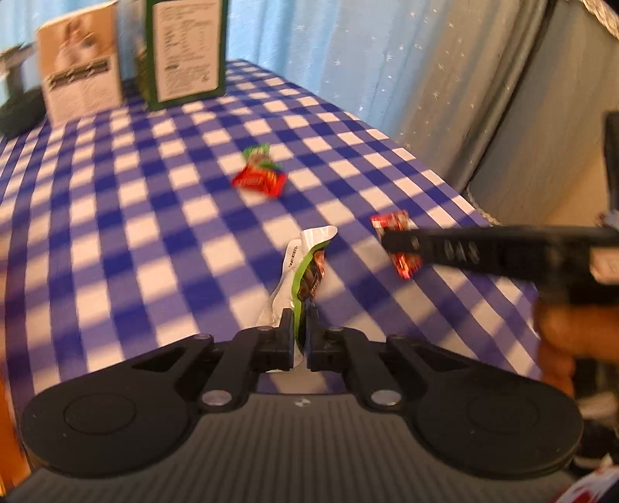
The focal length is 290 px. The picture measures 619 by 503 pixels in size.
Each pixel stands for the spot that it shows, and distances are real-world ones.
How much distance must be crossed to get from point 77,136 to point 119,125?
0.070 m

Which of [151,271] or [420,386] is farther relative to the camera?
[151,271]

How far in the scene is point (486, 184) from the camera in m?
1.000

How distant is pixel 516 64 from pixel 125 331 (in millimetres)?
1292

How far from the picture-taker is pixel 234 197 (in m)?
0.262

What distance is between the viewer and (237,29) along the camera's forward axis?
21.44 inches

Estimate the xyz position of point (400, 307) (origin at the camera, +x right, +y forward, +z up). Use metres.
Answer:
(0.077, 0.213, -0.048)

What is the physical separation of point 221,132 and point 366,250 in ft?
0.750

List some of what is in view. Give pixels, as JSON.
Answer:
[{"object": "long white-and-green snack packet", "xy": [304, 271]}]

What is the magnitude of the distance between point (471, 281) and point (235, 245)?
8.59 inches

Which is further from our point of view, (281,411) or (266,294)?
(266,294)

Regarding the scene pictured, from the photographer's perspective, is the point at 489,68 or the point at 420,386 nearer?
the point at 420,386

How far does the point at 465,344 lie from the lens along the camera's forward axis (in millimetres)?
196

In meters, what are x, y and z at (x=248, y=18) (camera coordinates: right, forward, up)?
(-0.129, 0.530, 0.544)

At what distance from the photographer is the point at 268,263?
8.71 inches

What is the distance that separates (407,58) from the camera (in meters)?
0.759

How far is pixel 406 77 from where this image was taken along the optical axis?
826 mm

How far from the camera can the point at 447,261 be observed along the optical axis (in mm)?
130
